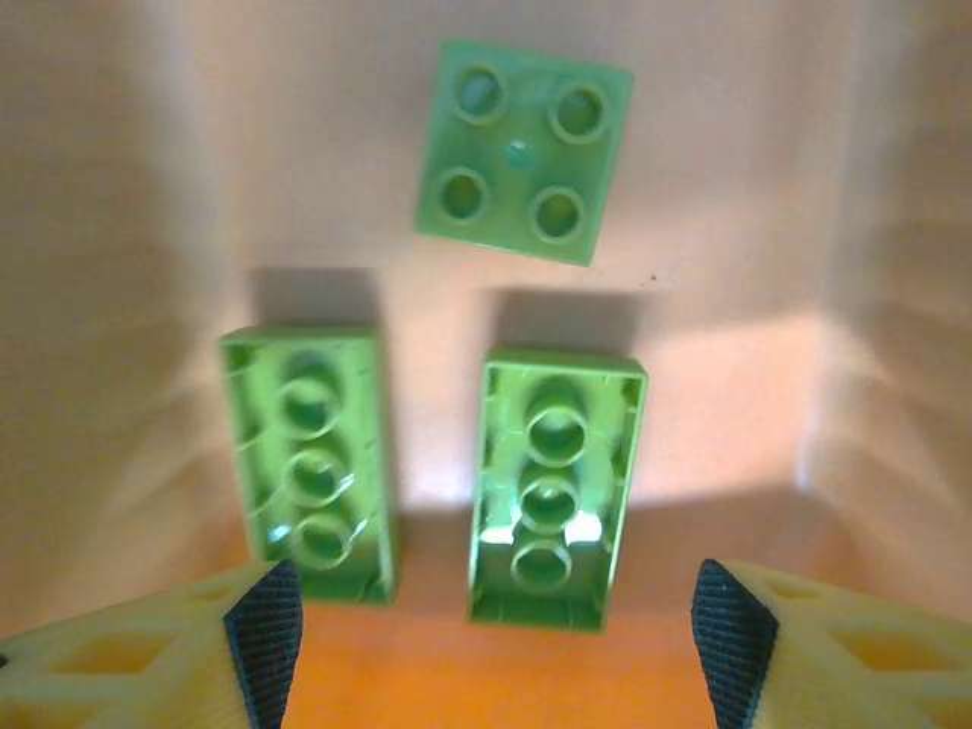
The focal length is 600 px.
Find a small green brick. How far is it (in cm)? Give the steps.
Pixel: (524, 128)
Edge pixels: (502, 248), (539, 55)
Size in the image = sqrt((539 - 502)^2 + (248 - 55)^2) = 197 px
Actual size: about 3.1 cm
Distance from the camera = focal length * actual size / size in the image = 600 * 3.1 / 197 = 9.4 cm
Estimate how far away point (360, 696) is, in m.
0.14
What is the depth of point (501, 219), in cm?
10.1
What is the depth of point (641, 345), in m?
0.13
